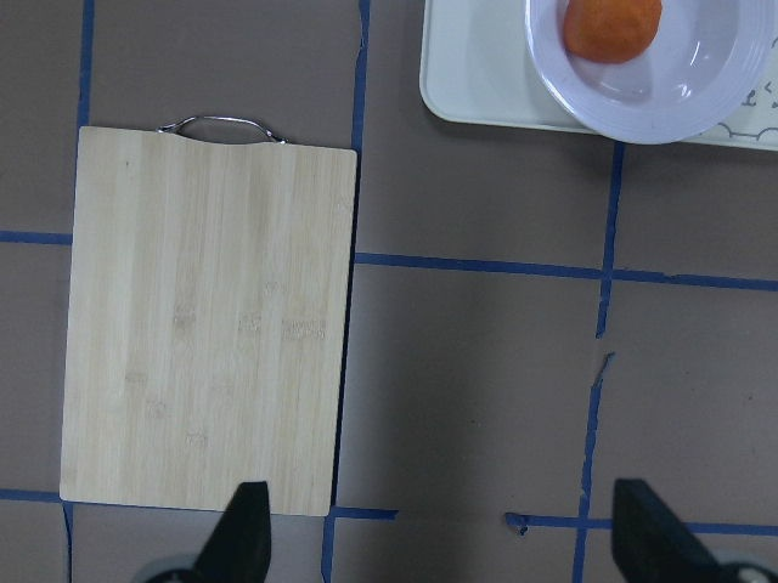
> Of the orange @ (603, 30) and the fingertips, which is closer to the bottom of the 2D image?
The fingertips are nearer the bottom of the 2D image than the orange @ (603, 30).
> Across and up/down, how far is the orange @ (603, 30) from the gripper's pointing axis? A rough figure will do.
It's 15cm to the right and 23cm up.
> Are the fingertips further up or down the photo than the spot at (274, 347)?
In the photo, the fingertips appear further down.
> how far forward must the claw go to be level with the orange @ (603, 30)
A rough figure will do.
Still 32cm.
